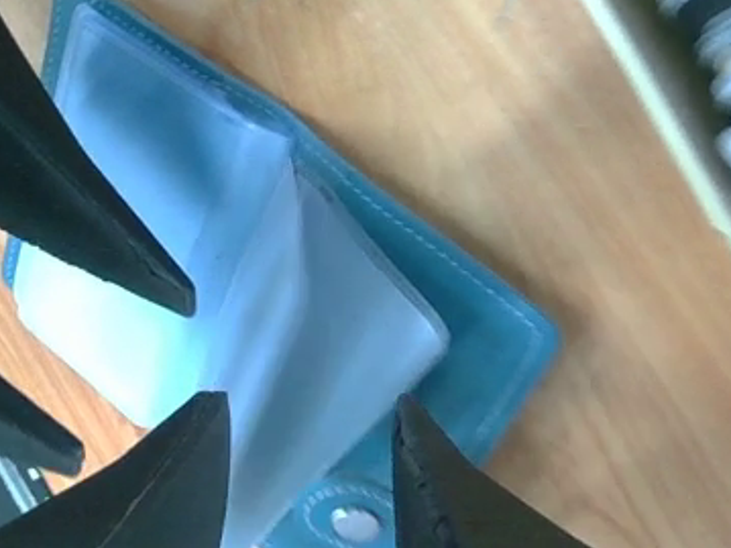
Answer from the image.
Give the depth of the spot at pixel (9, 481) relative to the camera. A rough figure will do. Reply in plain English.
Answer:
The camera is separated from the spot at pixel (9, 481) by 31 centimetres.
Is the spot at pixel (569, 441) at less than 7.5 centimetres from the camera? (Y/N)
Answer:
N.
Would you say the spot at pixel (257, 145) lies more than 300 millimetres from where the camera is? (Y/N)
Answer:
N.
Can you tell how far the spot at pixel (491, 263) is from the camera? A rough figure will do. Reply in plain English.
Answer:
The range from the camera to the spot at pixel (491, 263) is 19 centimetres.
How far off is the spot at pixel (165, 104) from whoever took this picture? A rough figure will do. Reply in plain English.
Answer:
The distance between the lens and the spot at pixel (165, 104) is 20 centimetres.
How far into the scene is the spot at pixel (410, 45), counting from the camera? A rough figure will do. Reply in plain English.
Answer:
From the viewpoint of this photo, the spot at pixel (410, 45) is 18 centimetres away.
